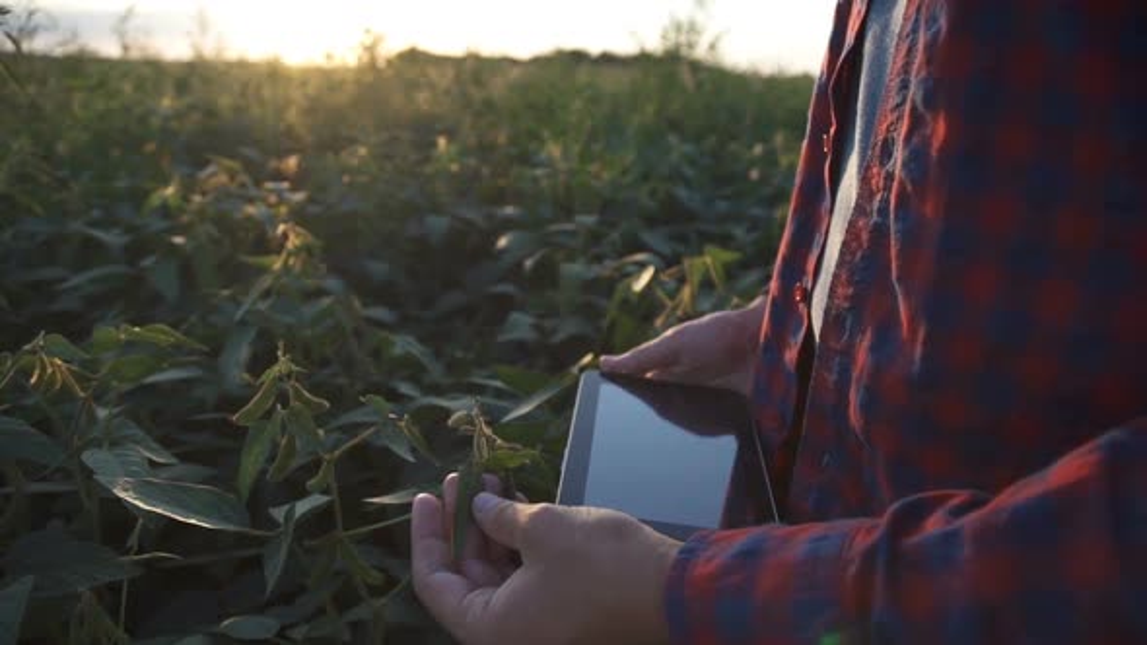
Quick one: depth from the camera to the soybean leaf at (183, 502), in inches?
About 49.4 inches
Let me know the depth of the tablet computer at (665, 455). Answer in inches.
About 54.6 inches
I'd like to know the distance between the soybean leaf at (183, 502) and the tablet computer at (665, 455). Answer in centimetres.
About 38.1 centimetres
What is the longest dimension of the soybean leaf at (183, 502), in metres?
About 0.114 metres
